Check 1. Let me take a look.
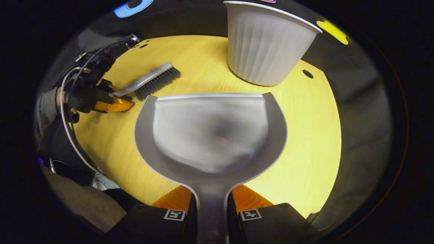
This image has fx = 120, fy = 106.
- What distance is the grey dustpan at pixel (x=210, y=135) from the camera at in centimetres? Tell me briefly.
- Approximately 17.4 centimeters.
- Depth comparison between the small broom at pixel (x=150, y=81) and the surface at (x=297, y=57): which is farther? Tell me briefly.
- The more distant is the small broom at pixel (x=150, y=81).
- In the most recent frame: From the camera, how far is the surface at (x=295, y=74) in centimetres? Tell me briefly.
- About 31.5 centimeters from the camera.
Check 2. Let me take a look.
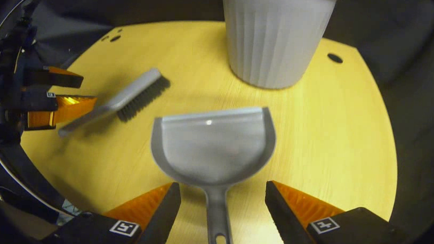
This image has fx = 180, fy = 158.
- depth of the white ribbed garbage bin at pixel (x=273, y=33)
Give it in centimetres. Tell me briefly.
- Maybe 20.1 centimeters.
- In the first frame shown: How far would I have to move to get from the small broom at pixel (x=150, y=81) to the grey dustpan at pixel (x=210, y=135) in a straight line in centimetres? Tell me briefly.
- Close to 23.5 centimeters.
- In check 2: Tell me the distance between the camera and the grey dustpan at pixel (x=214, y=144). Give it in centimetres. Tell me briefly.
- 26.7 centimeters or so.
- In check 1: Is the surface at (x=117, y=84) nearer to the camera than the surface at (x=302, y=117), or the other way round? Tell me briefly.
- It's the surface at (x=302, y=117).
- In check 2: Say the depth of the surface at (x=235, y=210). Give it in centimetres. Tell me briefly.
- Its depth is about 20.7 centimeters.
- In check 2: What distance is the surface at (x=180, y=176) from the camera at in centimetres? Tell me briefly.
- Looks like 23.2 centimeters.
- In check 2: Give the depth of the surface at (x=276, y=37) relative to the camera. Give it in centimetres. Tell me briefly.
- It's roughly 20.5 centimeters from the lens.
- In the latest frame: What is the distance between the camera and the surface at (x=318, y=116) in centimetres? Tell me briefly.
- Looks like 28.0 centimeters.
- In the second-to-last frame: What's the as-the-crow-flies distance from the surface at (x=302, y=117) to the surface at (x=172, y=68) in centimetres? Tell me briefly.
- I get 36.4 centimeters.
